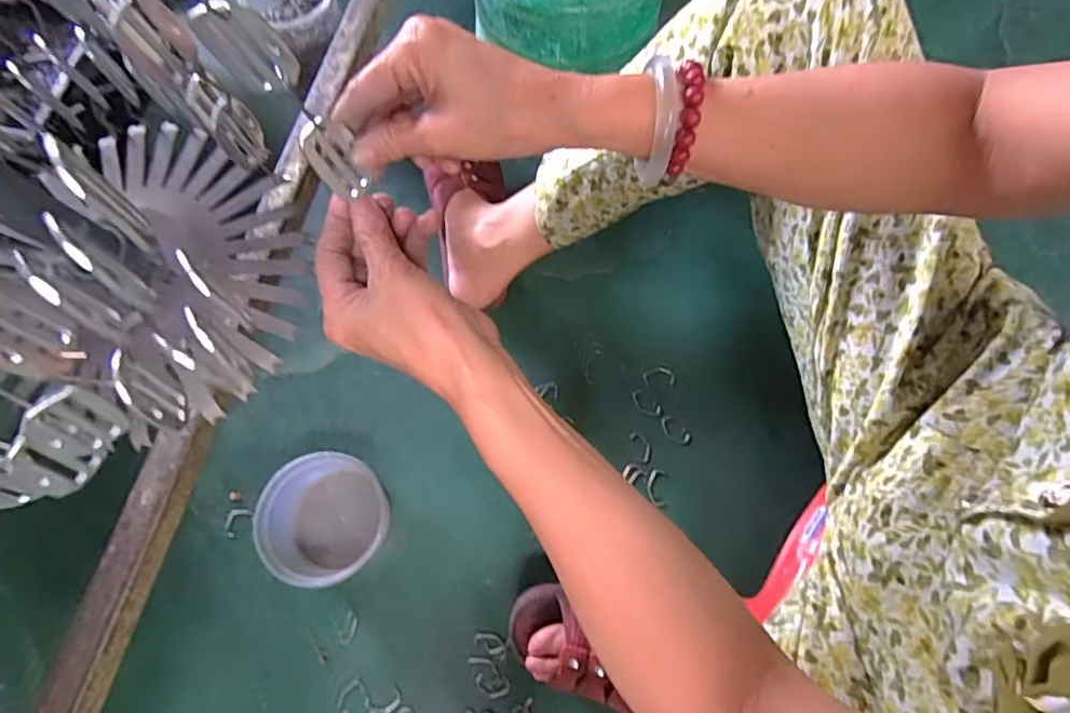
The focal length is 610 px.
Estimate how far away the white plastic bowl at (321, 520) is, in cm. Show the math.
Edges: (252, 520), (390, 520)
True size: about 13.5 cm
Size in pixels = 390 - 252 = 138 px
Distance = focal length * true size / size in pixels = 610 * 13.5 / 138 = 59.7 cm
